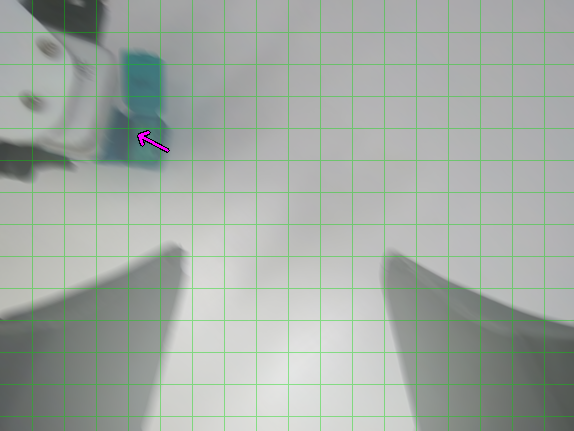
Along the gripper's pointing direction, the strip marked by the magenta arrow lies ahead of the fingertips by 131 millimetres.
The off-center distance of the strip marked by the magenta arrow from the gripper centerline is 109 millimetres to the left.
